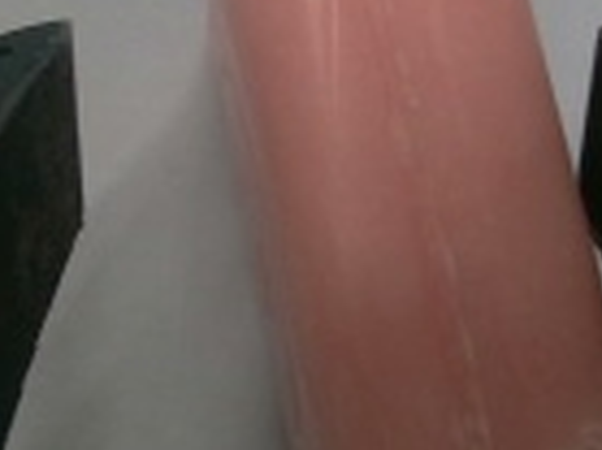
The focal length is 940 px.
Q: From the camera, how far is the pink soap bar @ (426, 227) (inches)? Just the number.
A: 3.4
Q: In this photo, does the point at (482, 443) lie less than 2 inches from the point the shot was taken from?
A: No.
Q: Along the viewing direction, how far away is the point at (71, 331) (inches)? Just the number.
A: 5.3
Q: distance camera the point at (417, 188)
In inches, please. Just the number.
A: 3.4
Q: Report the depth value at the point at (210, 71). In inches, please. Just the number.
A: 5.4
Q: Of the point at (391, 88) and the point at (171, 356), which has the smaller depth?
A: point at (391, 88)
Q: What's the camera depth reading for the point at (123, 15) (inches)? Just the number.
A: 5.4
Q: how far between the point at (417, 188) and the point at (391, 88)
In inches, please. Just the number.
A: 0.4
